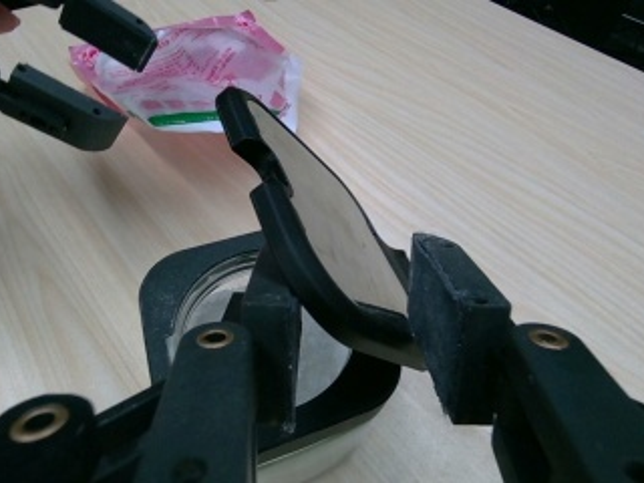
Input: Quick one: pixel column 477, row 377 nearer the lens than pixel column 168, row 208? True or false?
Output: true
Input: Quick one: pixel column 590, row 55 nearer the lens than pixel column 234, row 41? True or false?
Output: false
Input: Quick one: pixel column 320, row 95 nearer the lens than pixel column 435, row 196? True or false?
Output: false
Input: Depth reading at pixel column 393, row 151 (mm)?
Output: 325
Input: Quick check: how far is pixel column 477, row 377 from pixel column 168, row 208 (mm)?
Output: 238
